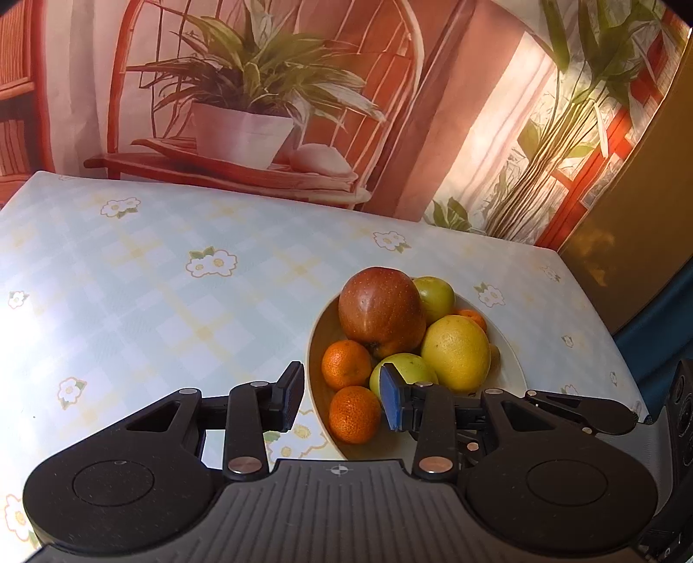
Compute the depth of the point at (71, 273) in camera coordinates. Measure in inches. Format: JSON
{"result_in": 8.3}
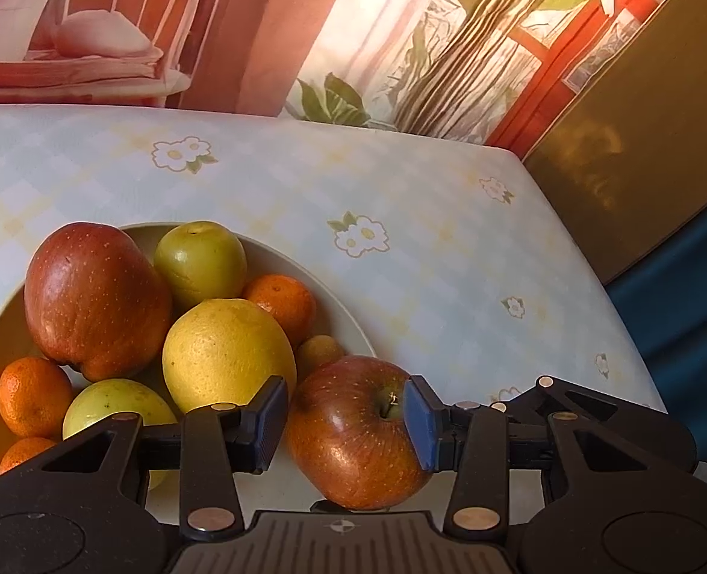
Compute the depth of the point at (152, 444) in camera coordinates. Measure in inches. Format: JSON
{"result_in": 3.5}
